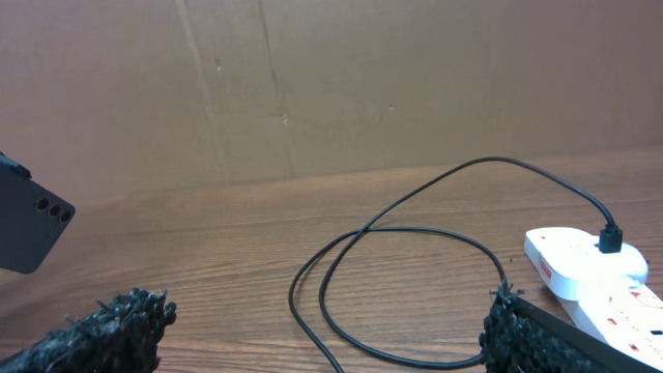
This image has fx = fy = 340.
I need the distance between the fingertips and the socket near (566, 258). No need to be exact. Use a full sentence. From the fingertips, the distance to the socket near (566, 258) comes to 11 inches.
